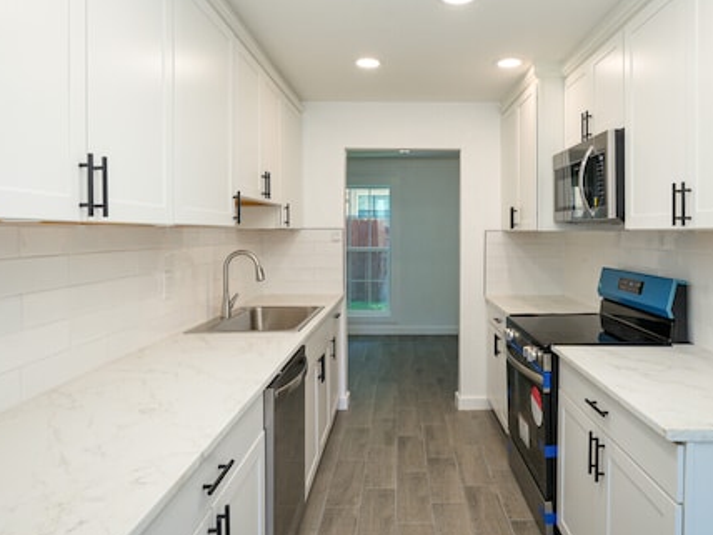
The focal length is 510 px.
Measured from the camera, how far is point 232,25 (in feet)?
7.49

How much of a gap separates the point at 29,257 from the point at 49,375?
36 centimetres

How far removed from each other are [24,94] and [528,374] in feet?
7.26

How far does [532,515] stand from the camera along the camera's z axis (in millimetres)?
2543

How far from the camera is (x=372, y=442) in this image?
3.50 metres

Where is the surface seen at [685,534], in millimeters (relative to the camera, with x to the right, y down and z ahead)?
(855, 689, 1300)

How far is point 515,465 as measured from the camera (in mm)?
2869

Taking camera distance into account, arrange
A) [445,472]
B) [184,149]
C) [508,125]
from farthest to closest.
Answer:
[508,125] → [445,472] → [184,149]

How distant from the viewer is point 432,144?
392 cm

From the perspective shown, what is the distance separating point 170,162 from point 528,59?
2157 mm

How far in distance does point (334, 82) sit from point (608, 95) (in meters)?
1.83

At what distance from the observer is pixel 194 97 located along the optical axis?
1.90 metres

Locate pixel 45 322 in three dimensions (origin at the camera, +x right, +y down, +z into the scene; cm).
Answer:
(-91, 16, 163)

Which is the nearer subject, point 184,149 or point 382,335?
point 184,149

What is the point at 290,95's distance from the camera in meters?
3.54

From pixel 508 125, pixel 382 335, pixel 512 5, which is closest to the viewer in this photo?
pixel 512 5

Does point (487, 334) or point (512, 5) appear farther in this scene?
point (487, 334)

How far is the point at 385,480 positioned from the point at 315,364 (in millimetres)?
801

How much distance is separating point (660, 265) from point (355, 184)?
4.84 meters

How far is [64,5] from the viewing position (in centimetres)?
117

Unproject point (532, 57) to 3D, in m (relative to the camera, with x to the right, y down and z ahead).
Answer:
(1.02, -1.22, 2.82)

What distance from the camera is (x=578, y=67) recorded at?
264 cm
